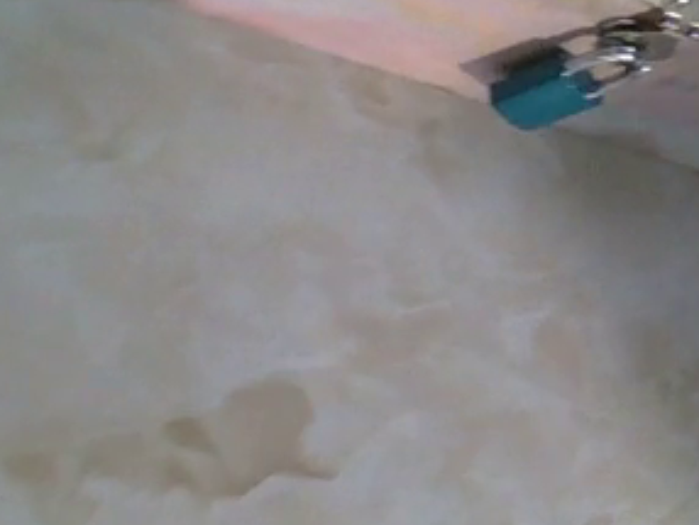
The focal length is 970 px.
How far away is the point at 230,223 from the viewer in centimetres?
24.6

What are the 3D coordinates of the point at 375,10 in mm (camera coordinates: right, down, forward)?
(7, -65, 257)

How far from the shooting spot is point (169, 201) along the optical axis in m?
0.239

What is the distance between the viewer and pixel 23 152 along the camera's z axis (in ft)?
0.730

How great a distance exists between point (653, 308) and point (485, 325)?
0.076m

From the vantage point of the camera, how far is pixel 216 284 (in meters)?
0.239

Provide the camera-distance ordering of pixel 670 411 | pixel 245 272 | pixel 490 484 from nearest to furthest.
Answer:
1. pixel 245 272
2. pixel 490 484
3. pixel 670 411

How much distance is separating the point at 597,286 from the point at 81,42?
0.569 ft

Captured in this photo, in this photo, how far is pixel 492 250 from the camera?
11.47 inches

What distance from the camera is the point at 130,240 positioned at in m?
0.230

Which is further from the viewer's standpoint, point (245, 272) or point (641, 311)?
point (641, 311)

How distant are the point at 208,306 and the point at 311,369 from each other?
3.1cm

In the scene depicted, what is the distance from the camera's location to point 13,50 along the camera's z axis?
22.9cm

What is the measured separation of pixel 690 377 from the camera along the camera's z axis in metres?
0.324

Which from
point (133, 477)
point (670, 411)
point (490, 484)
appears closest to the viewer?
point (133, 477)

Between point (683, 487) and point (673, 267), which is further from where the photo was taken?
point (673, 267)

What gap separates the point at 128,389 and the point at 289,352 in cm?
4.4

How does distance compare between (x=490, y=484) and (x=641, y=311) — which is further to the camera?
(x=641, y=311)

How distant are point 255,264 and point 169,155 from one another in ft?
0.113

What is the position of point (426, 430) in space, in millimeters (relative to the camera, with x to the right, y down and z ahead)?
(21, 46, 260)

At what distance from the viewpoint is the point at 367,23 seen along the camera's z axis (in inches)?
10.31

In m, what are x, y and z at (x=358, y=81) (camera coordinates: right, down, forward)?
(0.003, -0.051, 0.282)

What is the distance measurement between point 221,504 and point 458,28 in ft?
0.458
